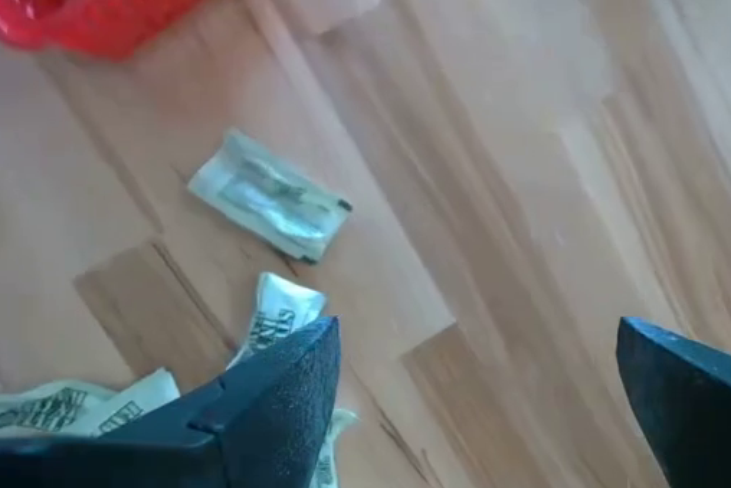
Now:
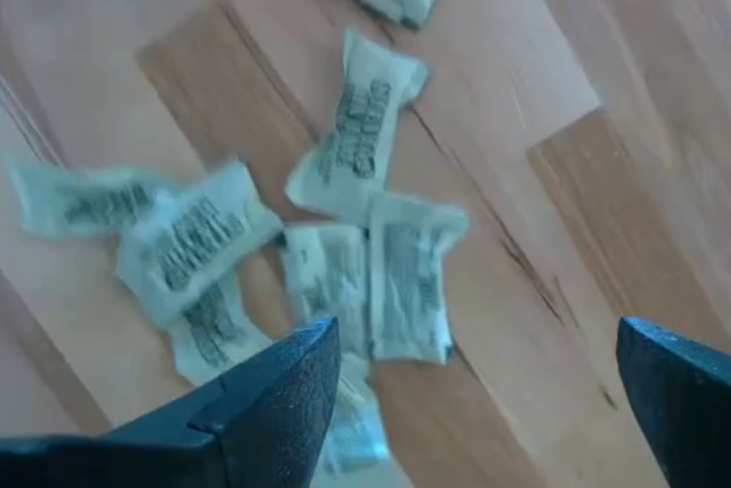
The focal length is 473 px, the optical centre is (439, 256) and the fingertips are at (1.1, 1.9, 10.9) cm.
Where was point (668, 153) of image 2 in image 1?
[506, 357]
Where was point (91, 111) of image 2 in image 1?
[27, 331]
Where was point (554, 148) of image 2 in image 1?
[422, 355]
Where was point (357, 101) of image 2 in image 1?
[267, 324]
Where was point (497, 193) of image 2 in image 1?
[376, 386]
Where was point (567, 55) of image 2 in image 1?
[430, 286]
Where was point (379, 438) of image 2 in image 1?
out of view
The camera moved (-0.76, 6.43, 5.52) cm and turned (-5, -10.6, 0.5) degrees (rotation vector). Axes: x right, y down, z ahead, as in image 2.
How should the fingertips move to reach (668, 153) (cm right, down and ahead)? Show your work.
In image 1: (506, 357)
Lens distortion: small
Without the rotation = (506, 357) rotated by (5, 10.6, -0.5) degrees = (598, 317)
Disparity in y = 317 − 153 = 164 px
Pixels from centre = 317 − 256 = 61 px
Depth = (focal length × move down − pixels from centre × move ahead) ÷ disparity = (473 × 6.43 − 61 × 5.52) ÷ 164 = (3041.39 − 336.72) ÷ 164 = 2704.67 ÷ 164 = 16.5 cm
Right of the camera = (x − centre x) × depth ÷ focal length = (668 − 439) × 16.5 ÷ 473 = 8.0 cm
Down from the camera = (y − centre y) × depth ÷ focal length = (153 − 256) × 16.5 ÷ 473 = -3.6 cm
From the fingertips = (right, down, depth) − fingertips = (8.0, -3.6, 16.5) − (1.1, 1.9, 10.9) = (6.9, -5.5, 5.6) cm
Between the fingers? no
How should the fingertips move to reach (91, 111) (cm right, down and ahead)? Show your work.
In image 1: (27, 331)
Lens distortion: small
Without the rotation = (27, 331) rotated by (5, 10.6, -0.5) degrees = (164, 285)
Disparity in y = 285 − 111 = 174 px
Pixels from centre = 285 − 256 = 29 px
Depth = (focal length × move down − pixels from centre × move ahead) ÷ disparity = (473 × 6.43 − 29 × 5.52) ÷ 174 = (3041.39 − 160.08) ÷ 174 = 2881.31 ÷ 174 = 16.6 cm
Right of the camera ≈ -12.4 cm
Down from the camera ≈ -5.2 cm
From the fingertips = (right, down, depth) − fingertips = (-12.4, -5.2, 16.6) − (1.1, 1.9, 10.9) = (-13.5, -7.1, 5.7) cm
Between the fingers? no
